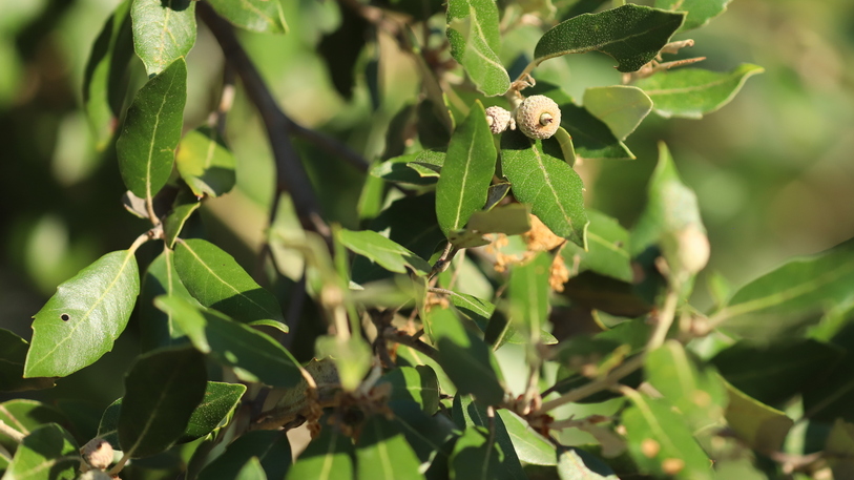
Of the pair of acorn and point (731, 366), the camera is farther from point (731, 366).
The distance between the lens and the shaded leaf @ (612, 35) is 0.310 metres.
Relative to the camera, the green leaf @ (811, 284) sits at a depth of 0.338 metres.
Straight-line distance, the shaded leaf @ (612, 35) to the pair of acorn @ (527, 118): 0.030 metres.
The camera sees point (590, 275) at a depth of 0.380 metres.
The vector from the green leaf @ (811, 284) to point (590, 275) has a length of 0.073 metres.
